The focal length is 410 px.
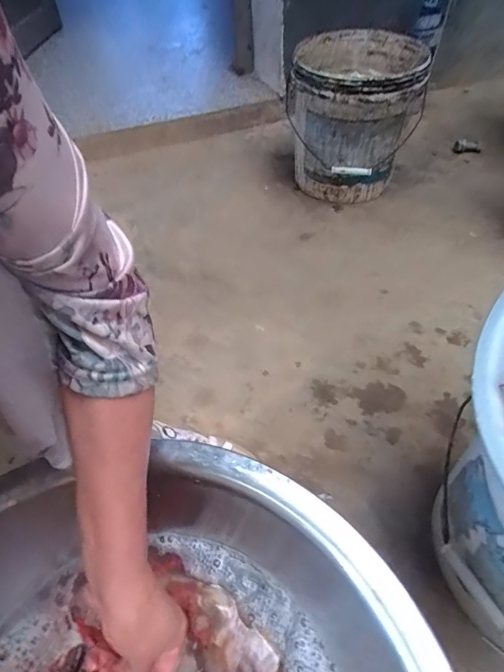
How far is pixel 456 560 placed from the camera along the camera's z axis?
38.6 cm

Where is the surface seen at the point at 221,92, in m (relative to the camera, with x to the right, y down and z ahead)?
(-0.081, -0.650, 1.097)

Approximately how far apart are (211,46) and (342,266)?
845 mm

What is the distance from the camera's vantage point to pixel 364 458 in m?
0.530

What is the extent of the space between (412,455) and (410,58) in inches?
28.54

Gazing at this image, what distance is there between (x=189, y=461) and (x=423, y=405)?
14.72 inches

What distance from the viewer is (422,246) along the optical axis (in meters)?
0.813

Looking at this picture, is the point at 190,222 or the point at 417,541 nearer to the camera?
the point at 417,541

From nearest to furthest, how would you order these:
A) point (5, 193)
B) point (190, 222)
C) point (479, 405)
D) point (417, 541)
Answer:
point (5, 193), point (479, 405), point (417, 541), point (190, 222)

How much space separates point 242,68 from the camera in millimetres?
1172

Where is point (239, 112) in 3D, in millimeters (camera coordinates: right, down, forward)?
(-33, -581, 1066)

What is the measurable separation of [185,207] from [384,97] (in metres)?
0.443

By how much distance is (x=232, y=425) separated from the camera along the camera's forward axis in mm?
559

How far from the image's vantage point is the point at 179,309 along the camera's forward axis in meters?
0.702

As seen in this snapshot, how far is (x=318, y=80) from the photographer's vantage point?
0.703 meters

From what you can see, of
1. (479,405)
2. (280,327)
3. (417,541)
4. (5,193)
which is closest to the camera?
(5,193)

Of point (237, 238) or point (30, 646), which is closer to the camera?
point (30, 646)

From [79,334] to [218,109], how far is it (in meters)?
0.965

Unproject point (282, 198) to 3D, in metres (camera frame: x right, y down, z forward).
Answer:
(0.068, -0.309, 0.919)

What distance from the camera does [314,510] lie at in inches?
13.13

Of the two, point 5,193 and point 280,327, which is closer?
point 5,193

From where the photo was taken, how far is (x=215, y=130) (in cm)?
103.6

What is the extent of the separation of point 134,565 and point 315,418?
32.3cm
